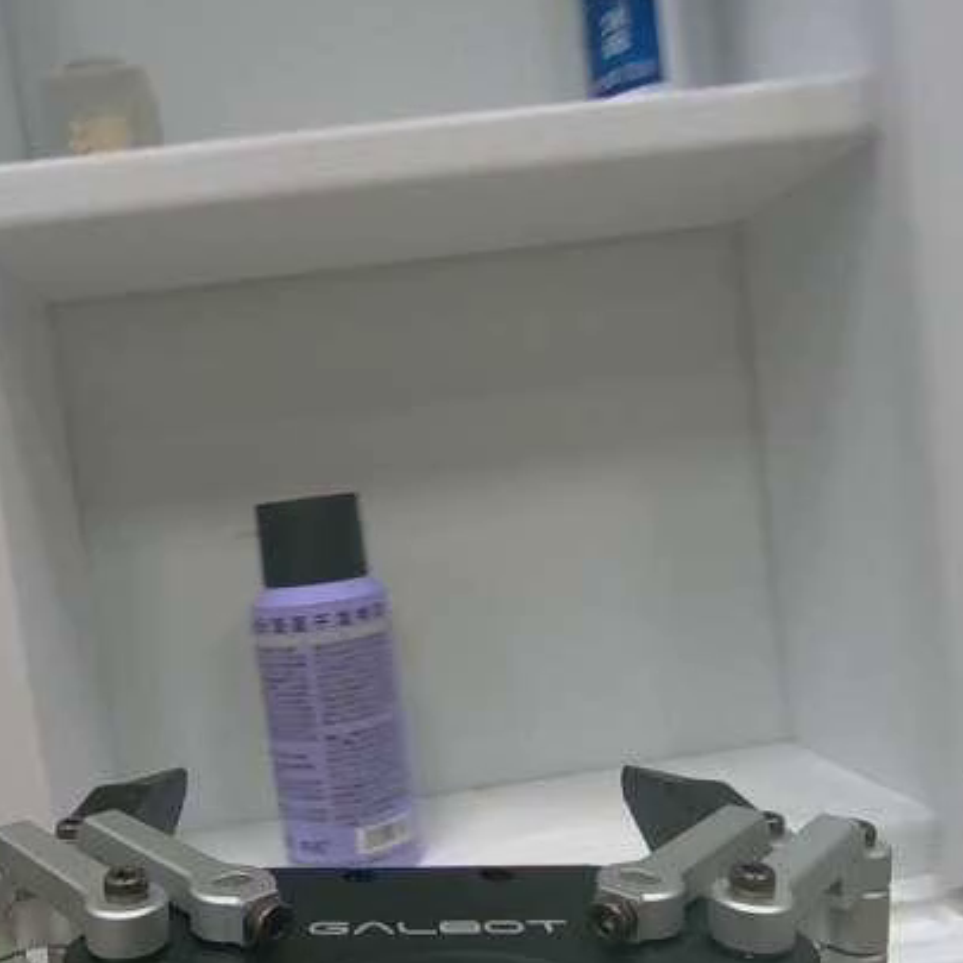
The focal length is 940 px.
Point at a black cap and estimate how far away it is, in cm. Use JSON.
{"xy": [310, 536], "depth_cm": 27.5}
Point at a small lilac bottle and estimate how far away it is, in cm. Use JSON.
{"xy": [319, 612], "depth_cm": 27.3}
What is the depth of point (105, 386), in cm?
32.6
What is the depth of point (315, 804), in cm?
28.1
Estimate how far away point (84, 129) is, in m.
0.284
